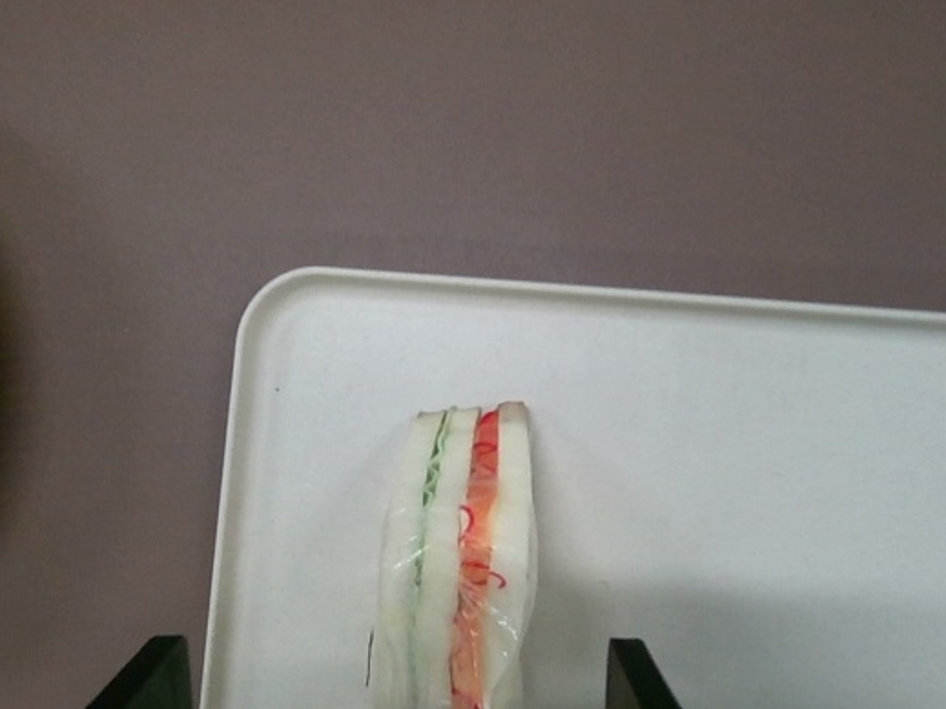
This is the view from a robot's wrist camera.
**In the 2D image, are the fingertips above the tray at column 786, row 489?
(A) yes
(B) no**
(B)

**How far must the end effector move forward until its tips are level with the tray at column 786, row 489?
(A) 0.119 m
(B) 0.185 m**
(A)

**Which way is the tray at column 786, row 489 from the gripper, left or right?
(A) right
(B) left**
(A)

